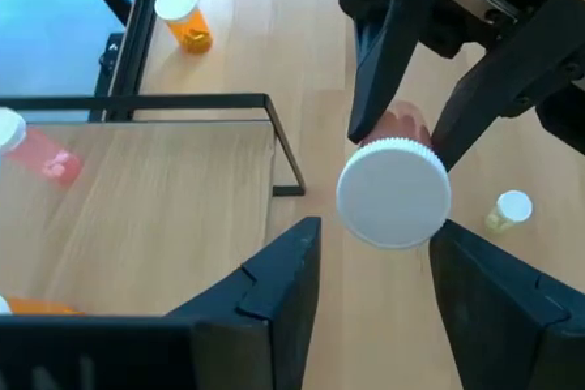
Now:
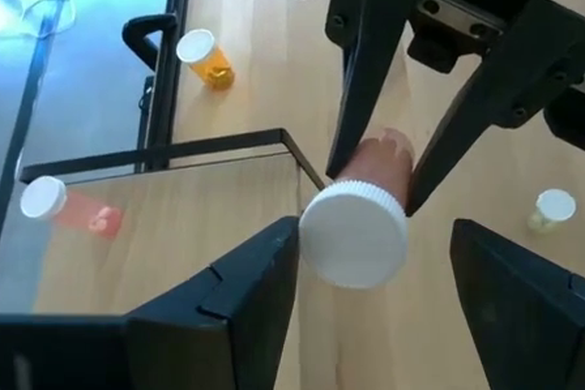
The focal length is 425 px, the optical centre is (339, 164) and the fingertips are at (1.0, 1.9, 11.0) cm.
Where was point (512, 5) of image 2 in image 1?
out of view
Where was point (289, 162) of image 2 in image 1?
[267, 130]
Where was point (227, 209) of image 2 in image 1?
[197, 171]
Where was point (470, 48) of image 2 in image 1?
[476, 35]
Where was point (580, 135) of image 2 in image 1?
[567, 130]
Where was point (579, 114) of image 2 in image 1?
[569, 110]
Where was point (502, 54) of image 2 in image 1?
[520, 40]
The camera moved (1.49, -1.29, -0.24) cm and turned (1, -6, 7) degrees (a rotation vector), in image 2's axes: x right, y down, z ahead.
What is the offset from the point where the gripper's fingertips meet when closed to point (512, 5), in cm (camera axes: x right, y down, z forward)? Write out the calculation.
Match in image 1: out of view, so can't triangulate
Estimated depth: about 16.4 cm
Right of the camera = (x - centre x) * depth / focal length = (512 - 339) * 16.4 / 425 = 6.7 cm
Down from the camera = (y - centre y) * depth / focal length = (5 - 164) * 16.4 / 425 = -6.1 cm
From the fingertips = (right, down, depth) - fingertips = (6.7, -6.1, 16.4) - (1.0, 1.9, 11.0) = (5.7, -8.0, 5.4) cm
Between the fingers? no
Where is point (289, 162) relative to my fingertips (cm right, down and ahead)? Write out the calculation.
Match in image 1: (267, 130)
Lens distortion: small
Without the rotation = (267, 130) rotated by (-1, 6, -7) degrees = (309, 144)
Disparity in x = 309 - 289 = 20 px
Pixels from centre = 309 - 339 = -30 px
Depth = (focal length * move right - pixels from centre * move ahead) / disparity = (425 * 1.49 - (-30) * (-0.24)) / 20 = (633.25 - 7.2) / 20 = 626.05 / 20 = 31.3 cm
Right of the camera = (x - centre x) * depth / focal length = (289 - 339) * 31.3 / 425 = -3.7 cm
Down from the camera = (y - centre y) * depth / focal length = (162 - 164) * 31.3 / 425 = -0.1 cm
From the fingertips = (right, down, depth) - fingertips = (-3.7, -0.1, 31.3) - (1.0, 1.9, 11.0) = (-4.7, -2.0, 20.3) cm
Between the fingers? no
